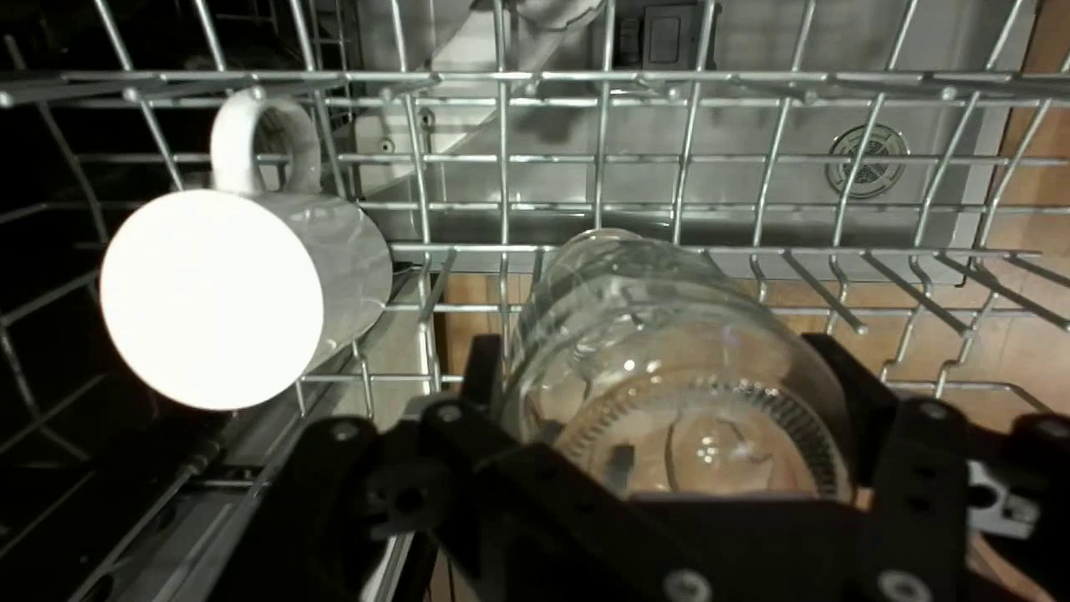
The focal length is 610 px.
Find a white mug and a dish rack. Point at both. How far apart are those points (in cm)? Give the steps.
White mug: at (247, 270), depth ~ 21.8 cm
Dish rack: at (187, 462), depth ~ 32.1 cm
Difference across the image ~ 12.4 cm
Depth difference = 32.1 - 21.8 = 10.3 cm
Total distance = sqrt(difference across the image**2 + depth difference**2) = sqrt(12.4**2 + 10.3**2) = 16.1 cm
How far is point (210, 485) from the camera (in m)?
0.330
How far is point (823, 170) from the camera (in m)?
0.303
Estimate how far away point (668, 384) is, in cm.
13.4
